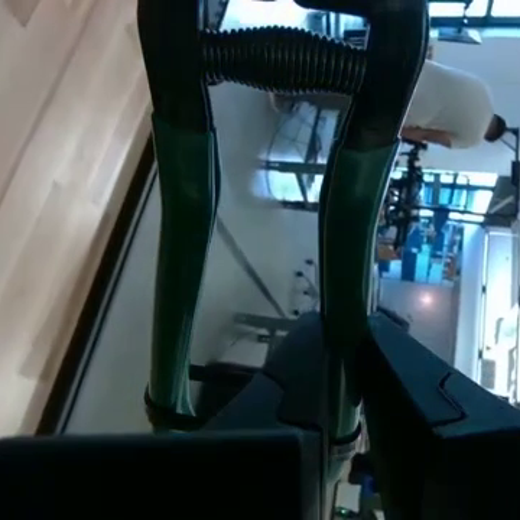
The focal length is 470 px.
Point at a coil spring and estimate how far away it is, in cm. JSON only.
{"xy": [285, 59], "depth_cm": 7.9}
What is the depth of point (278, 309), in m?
4.051
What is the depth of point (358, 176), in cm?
8.5
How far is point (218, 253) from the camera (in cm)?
278.7
